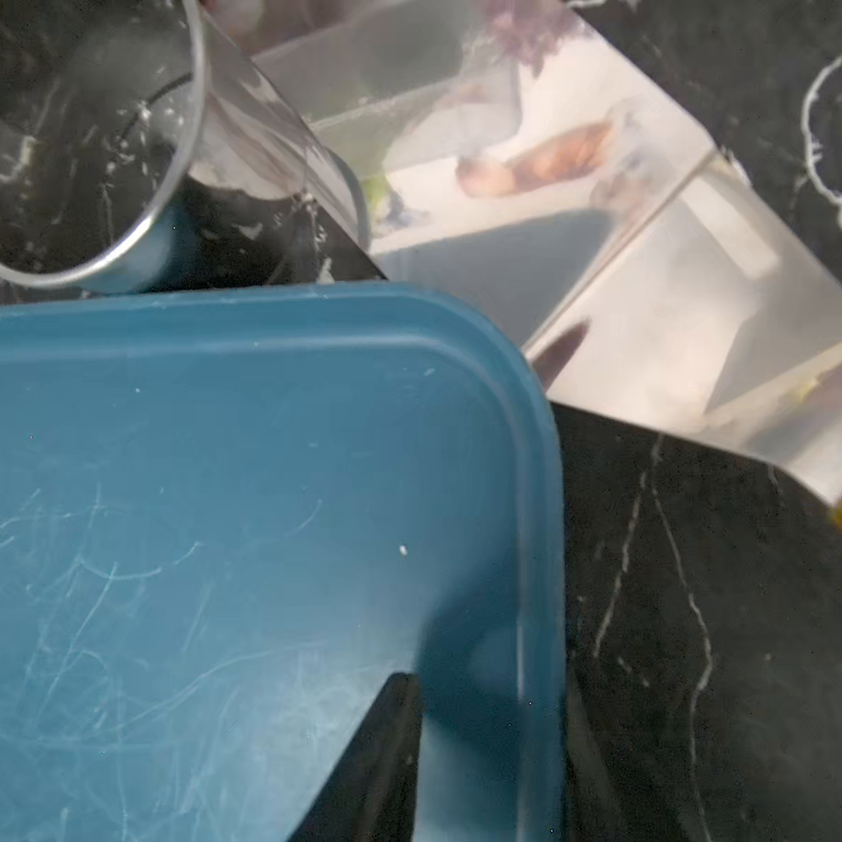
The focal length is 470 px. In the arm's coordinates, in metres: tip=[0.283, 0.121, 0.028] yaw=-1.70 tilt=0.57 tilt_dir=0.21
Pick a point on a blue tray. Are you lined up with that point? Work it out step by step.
Blue tray: pixel (183, 510)
Spot straight below the gripper: (491, 694)
Offset right in the picture ≈ -0.076 m
Offset up in the picture ≈ 0.033 m
Picture right, in the arm's axes = (cos(yaw), sin(yaw)) = (cos(-1.70), sin(-1.70)) = (-0.129, -0.992)
Picture up, in the arm's axes = (-sin(yaw), cos(yaw)) = (0.992, -0.129)
Move = offset right · picture right + offset up · picture up = -0.076 · (-0.129, -0.992) + 0.033 · (0.992, -0.129) = (0.043, 0.071) m
New position = tip + move = (0.283, 0.121) + (0.043, 0.071) = (0.326, 0.192) m
Length of the move = √(0.043² + 0.071²) = 0.083 m
Lined up (within 0.02 m)? 0.083 ≥ 0.02, so no
